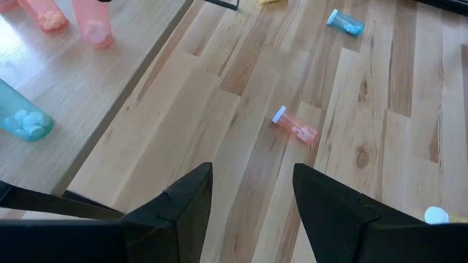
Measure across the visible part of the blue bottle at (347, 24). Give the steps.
True size ≈ 6.4 cm
Edge pixels: (329, 16), (361, 31)
Apparent size = √((361 − 329)² + (31 − 16)²) = 35 px
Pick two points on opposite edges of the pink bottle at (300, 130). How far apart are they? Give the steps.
True size ≈ 6.9 cm
Edge pixels: (277, 112), (314, 141)
Apparent size = √((314 − 277)² + (141 − 112)²) = 47 px
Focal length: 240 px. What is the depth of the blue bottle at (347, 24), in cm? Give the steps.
Depth = focal length × true size / apparent size = 240 × 6.4 / 35 = 43.9 cm
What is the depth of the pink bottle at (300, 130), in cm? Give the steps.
Depth = focal length × true size / apparent size = 240 × 6.9 / 47 = 35.2 cm
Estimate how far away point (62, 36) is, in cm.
20.0
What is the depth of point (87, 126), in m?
0.169
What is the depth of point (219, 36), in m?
0.407
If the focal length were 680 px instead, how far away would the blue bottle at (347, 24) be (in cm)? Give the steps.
Depth = focal length × true size / apparent size = 680 × 6.4 / 35 = 124.3 cm
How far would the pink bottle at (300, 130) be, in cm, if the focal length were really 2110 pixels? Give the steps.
Depth = focal length × true size / apparent size = 2110 × 6.9 / 47 = 309.8 cm
